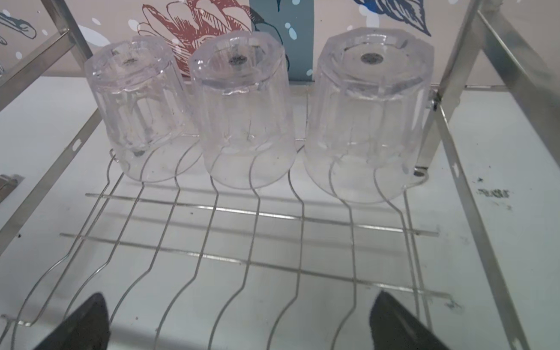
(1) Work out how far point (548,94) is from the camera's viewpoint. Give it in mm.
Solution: 143 mm.
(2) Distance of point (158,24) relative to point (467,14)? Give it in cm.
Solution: 38.8 cm.
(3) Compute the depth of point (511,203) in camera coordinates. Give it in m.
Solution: 0.285 m.
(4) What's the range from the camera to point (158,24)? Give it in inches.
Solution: 15.8 in.
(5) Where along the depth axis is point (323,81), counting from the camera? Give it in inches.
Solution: 7.5 in.
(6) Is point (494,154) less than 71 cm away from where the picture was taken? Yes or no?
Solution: Yes.
